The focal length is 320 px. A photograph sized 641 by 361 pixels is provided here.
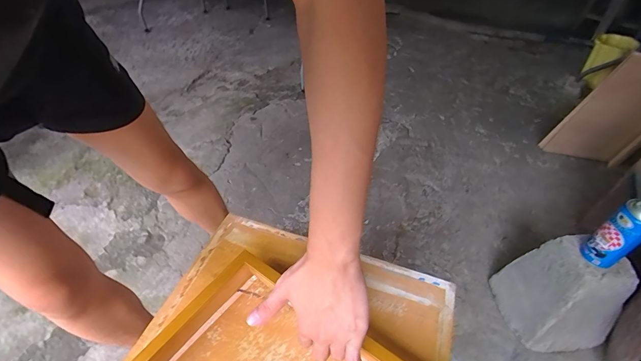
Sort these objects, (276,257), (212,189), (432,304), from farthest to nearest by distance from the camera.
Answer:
(212,189) → (276,257) → (432,304)

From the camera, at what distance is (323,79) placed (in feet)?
0.822

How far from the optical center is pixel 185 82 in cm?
187.9

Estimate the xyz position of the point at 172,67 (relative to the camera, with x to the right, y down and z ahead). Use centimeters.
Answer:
(-90.3, -69.5, 201.3)

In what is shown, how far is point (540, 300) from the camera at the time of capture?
2.555 ft

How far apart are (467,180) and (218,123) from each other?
116.7 centimetres

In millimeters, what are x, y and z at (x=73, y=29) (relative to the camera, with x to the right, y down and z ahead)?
(-359, -220, 485)

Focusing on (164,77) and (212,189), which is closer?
(212,189)

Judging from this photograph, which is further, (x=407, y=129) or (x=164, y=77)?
(x=164, y=77)

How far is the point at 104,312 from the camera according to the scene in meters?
0.584

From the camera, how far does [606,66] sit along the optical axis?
1.620 metres

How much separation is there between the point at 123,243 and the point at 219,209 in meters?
0.531

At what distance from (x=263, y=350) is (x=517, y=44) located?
2.458m

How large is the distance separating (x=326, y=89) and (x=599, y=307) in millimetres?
860

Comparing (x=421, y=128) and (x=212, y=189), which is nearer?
(x=212, y=189)

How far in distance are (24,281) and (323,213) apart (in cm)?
42.4

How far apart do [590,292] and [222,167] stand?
125.0 centimetres

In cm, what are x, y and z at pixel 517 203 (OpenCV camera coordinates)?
(73.9, 8.6, 118.0)

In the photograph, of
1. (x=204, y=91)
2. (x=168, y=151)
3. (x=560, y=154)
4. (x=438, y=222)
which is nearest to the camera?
(x=168, y=151)

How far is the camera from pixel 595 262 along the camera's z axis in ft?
2.188

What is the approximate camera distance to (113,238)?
44.06 inches

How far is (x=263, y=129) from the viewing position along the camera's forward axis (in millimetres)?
1556

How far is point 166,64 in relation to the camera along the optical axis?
202.5 centimetres
